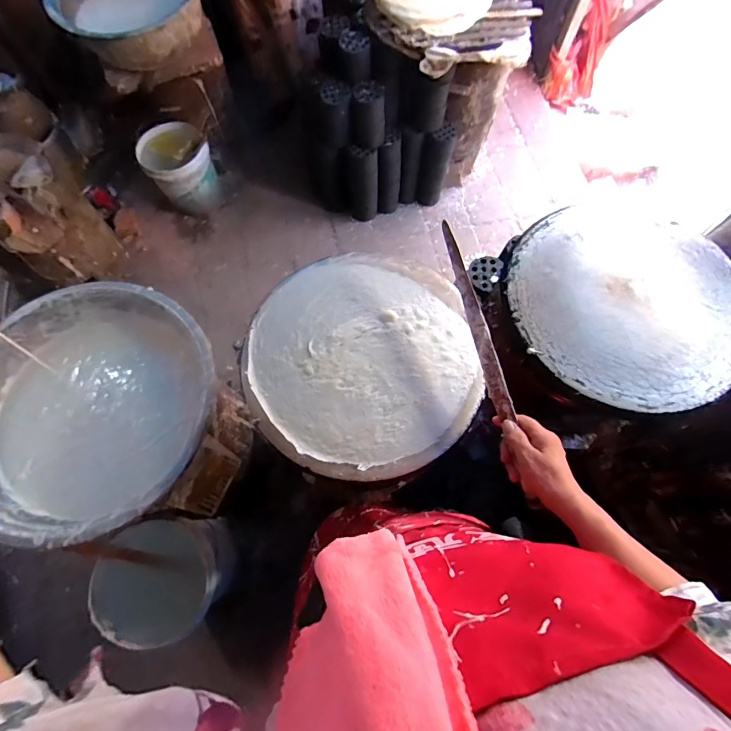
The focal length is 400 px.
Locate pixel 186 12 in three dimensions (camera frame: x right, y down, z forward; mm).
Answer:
(-576, -1139, 1290)

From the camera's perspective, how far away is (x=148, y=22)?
4.089 feet

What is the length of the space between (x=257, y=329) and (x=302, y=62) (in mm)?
1508

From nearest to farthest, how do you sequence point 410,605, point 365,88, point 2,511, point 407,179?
point 410,605 → point 2,511 → point 365,88 → point 407,179

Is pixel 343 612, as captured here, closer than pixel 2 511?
Yes

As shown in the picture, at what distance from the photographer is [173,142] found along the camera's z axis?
1564 millimetres

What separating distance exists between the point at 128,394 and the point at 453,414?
688 millimetres

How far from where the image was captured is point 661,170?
6.593ft

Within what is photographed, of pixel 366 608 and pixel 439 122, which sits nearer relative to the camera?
pixel 366 608

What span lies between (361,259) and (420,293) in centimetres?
12.1

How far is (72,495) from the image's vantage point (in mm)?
796

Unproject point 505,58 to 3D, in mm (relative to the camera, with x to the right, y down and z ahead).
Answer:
(401, -879, 1148)

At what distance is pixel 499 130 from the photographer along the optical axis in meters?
1.930

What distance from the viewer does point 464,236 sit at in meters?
1.688

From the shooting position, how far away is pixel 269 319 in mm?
648

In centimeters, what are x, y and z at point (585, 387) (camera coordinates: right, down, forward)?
(33.1, 3.3, 60.0)

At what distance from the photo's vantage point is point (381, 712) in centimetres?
18.0

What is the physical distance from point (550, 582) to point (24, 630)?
170.7 cm

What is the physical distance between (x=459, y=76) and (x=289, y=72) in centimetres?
79.0

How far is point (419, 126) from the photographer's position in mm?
1400

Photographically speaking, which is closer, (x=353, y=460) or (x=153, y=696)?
(x=153, y=696)

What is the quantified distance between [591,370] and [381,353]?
319 millimetres

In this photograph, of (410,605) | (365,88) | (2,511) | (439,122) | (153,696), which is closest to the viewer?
(410,605)
